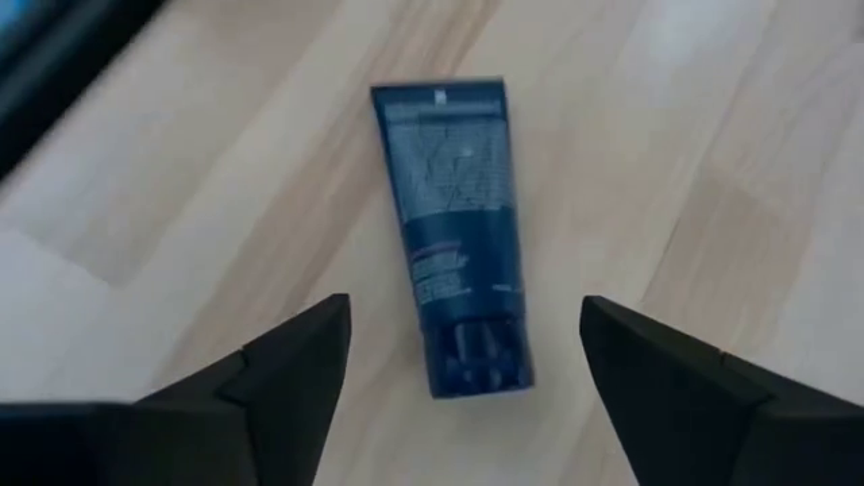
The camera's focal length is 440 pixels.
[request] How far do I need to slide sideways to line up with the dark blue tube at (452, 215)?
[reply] 0.4 cm left
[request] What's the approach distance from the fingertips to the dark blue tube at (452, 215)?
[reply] 2.6 cm
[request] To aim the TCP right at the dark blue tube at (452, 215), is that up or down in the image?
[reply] Up
